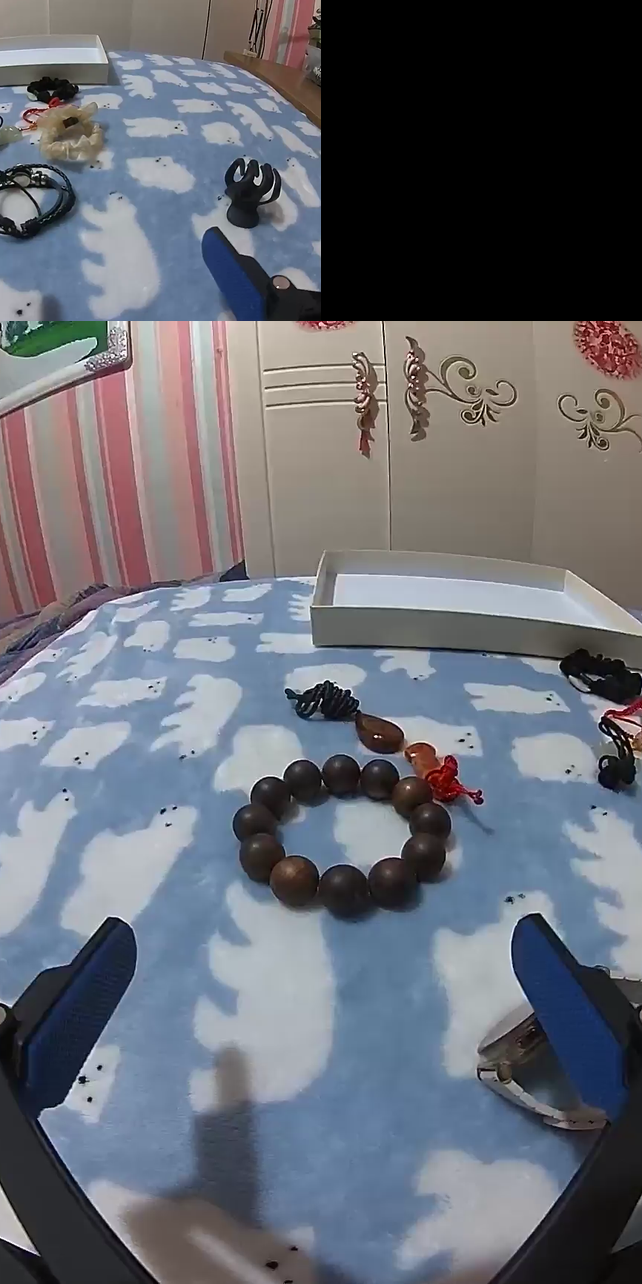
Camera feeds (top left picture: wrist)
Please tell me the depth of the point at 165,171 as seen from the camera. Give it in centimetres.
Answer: About 23.7 centimetres
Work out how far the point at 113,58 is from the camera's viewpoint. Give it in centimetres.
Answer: About 49.6 centimetres
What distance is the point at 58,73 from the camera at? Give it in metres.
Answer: About 0.342 metres
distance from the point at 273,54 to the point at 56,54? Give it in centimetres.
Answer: About 128.3 centimetres
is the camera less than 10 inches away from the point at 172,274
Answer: Yes
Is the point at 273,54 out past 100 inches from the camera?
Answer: No
